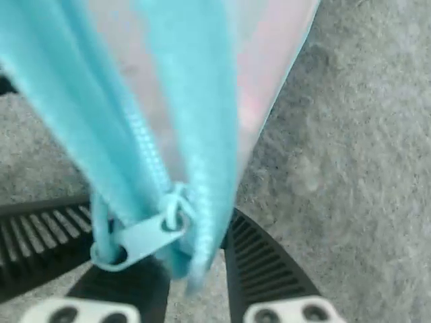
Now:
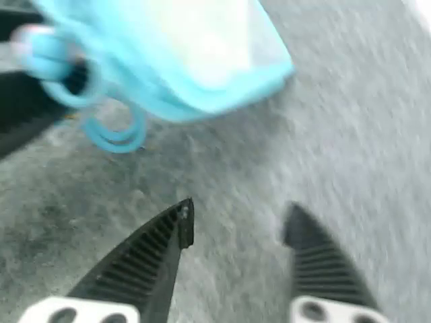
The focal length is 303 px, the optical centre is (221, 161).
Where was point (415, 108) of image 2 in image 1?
out of view
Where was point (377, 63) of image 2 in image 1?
out of view
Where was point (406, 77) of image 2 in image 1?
out of view
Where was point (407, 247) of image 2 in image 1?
out of view
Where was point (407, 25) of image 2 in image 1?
out of view
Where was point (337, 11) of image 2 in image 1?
out of view
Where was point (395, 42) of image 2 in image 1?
out of view
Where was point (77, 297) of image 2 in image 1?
on the gripper
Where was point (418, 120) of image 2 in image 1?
out of view
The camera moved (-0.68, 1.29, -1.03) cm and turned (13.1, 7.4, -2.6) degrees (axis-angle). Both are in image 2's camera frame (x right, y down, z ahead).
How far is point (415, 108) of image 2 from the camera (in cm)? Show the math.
Match in image 1: out of view, so can't triangulate
Depth by eye ≈ 29.4 cm
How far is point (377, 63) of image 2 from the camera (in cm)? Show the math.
Match in image 1: out of view, so can't triangulate
Depth by eye ≈ 29.3 cm
